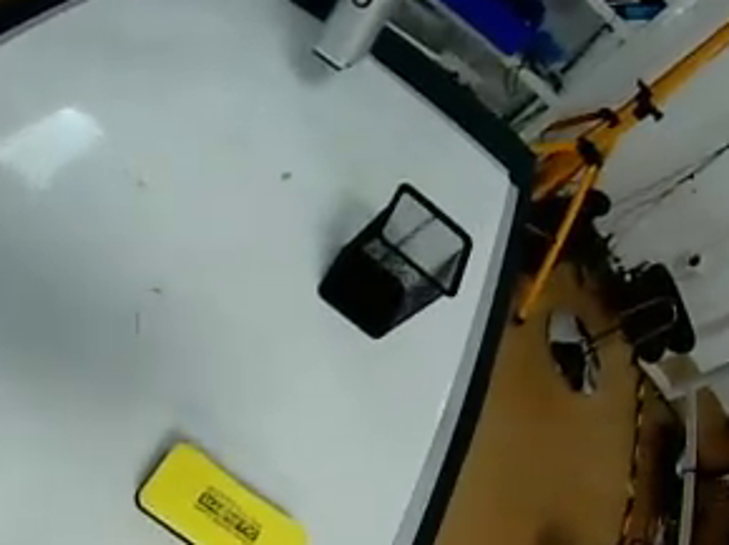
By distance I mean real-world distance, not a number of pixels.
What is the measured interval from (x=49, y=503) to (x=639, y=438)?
251.3cm

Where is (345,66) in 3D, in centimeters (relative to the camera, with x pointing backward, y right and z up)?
(-53.4, -1.3, 21.9)

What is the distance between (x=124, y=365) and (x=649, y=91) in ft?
6.682

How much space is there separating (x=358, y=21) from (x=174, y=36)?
21.2 centimetres

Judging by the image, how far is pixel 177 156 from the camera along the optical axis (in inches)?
17.67

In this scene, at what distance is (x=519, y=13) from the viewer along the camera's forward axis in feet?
5.659

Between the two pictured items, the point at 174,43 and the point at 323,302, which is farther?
the point at 174,43

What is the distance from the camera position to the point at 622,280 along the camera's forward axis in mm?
2714

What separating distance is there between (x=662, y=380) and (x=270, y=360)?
8.808 feet

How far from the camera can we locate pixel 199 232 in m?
0.421

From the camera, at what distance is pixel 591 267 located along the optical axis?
258.9 cm

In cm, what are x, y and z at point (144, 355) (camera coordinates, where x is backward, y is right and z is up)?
(-34.3, -15.3, -5.6)

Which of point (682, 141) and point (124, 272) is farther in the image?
point (682, 141)

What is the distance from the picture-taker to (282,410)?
38.1 cm

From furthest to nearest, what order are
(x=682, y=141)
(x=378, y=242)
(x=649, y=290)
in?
(x=682, y=141) > (x=649, y=290) > (x=378, y=242)

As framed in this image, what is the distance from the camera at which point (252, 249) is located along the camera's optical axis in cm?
44.1

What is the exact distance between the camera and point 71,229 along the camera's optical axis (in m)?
0.358

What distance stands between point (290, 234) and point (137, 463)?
244 millimetres

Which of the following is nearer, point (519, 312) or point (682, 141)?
point (519, 312)

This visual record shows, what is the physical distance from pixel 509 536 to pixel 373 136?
1356 mm

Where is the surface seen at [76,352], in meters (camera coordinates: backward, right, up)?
(-0.316, -0.193, -0.050)

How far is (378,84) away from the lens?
2.288 feet

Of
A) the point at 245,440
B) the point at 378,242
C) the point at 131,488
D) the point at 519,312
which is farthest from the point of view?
the point at 519,312
